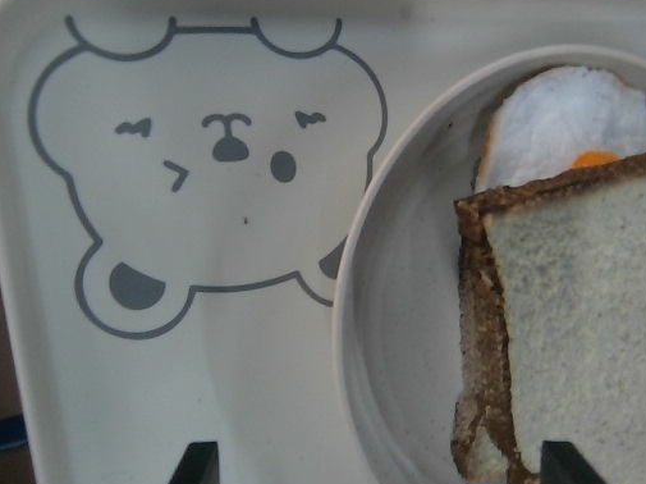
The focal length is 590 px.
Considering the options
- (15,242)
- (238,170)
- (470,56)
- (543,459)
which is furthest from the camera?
(470,56)

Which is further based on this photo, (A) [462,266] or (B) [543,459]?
(A) [462,266]

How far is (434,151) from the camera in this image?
21.3cm

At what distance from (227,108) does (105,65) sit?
0.04 meters

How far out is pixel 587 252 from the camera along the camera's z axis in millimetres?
189

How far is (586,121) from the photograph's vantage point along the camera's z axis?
0.670ft

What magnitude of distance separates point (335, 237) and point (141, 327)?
71 mm

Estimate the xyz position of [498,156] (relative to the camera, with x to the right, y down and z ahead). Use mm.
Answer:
(59, -29, 201)

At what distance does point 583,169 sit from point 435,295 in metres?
0.07

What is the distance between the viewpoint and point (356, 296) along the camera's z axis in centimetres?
20.5

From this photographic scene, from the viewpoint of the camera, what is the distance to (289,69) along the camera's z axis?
0.20 metres

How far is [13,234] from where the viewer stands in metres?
0.17

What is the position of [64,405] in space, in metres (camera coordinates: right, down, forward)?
(-0.079, 0.050, 0.183)

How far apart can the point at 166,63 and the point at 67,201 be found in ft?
0.17

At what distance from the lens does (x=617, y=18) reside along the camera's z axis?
0.24m

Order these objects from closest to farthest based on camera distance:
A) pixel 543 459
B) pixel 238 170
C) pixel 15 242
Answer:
pixel 543 459 → pixel 15 242 → pixel 238 170

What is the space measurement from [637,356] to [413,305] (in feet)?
0.26

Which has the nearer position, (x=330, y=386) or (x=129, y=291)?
(x=129, y=291)

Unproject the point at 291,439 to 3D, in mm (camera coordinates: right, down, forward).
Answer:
(-11, 69, 207)

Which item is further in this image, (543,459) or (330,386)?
(330,386)

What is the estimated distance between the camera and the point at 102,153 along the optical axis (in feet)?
0.60

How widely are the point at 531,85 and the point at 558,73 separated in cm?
1.1

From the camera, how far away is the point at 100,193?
0.602 feet
